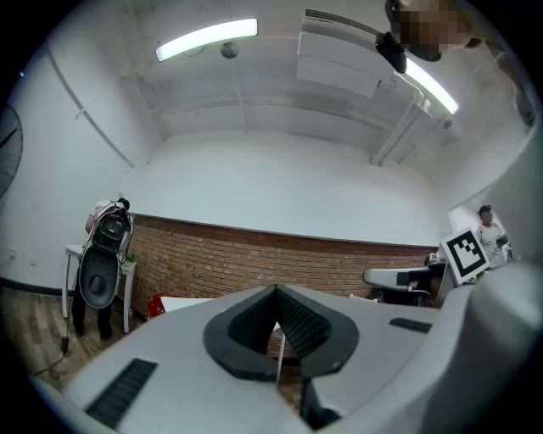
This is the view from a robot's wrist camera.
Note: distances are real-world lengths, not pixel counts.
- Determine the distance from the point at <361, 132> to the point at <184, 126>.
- 3.12 m.
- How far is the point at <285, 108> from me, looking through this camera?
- 1.54 m.
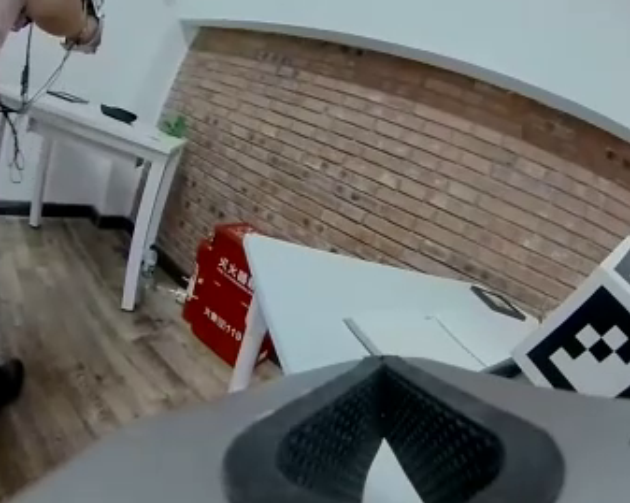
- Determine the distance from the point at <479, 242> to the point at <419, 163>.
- 0.36 m.
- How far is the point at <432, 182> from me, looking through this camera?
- 0.93 m.
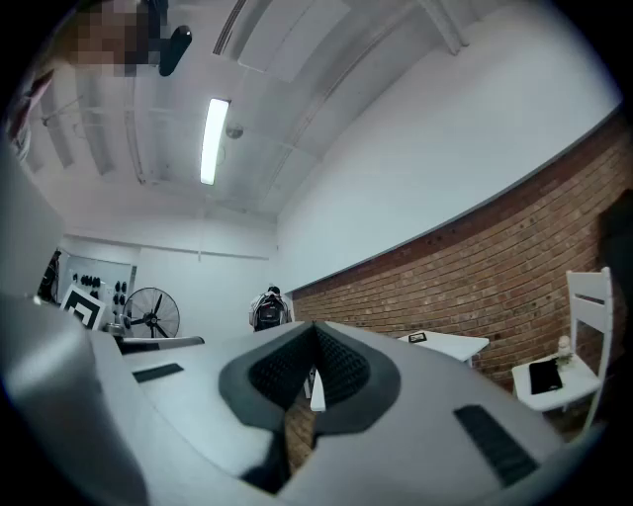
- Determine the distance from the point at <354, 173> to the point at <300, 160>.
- 1.04 m.
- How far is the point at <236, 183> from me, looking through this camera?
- 2.38 m.
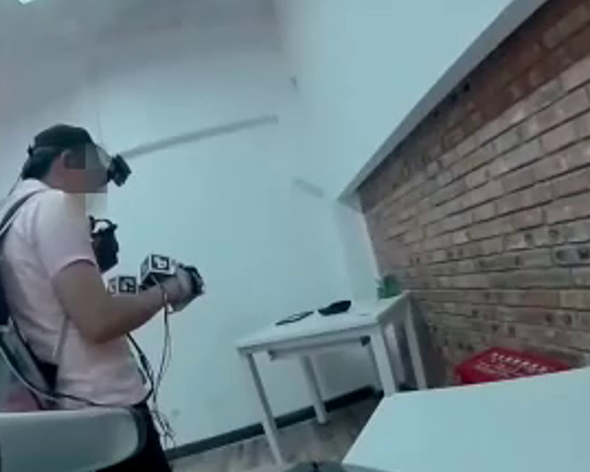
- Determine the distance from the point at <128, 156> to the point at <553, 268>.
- 2.50 m.
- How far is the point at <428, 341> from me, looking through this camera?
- 1.59 m.
